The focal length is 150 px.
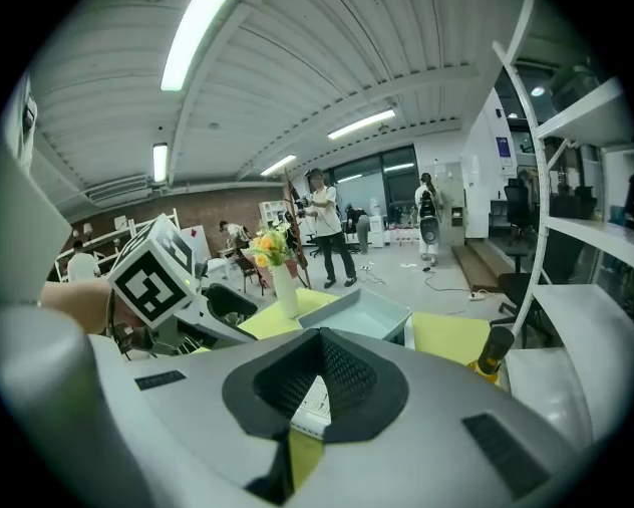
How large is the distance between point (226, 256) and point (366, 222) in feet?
11.788

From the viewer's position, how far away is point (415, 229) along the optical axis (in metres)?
3.241

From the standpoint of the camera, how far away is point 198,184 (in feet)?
10.313

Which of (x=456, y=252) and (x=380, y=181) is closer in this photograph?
(x=456, y=252)

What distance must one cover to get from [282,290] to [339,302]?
231mm

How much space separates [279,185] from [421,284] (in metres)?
5.082

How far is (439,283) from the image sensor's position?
1.721 m

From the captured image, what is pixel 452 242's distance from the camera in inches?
101.25

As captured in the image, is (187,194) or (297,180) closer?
(187,194)

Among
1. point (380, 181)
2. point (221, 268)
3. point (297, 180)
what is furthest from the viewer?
point (297, 180)

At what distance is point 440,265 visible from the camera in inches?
84.46

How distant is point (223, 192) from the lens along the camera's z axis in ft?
12.449

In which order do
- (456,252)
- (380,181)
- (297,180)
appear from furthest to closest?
(297,180) > (380,181) > (456,252)

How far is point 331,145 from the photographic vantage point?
3.390 metres

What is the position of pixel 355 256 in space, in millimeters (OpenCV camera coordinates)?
(908, 59, 3494)

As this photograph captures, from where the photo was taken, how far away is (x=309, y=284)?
188.2cm

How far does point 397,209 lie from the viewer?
368.6 centimetres

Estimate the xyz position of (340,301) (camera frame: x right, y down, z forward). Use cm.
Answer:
(5.9, 12.0, 36.7)

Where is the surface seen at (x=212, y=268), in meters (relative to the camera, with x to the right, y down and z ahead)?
(-1.427, 0.198, 1.822)

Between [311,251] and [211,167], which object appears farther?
[311,251]

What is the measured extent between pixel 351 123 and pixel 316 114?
24.10 inches

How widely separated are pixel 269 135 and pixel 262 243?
310.0 centimetres

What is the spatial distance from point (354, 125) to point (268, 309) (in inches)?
111.60
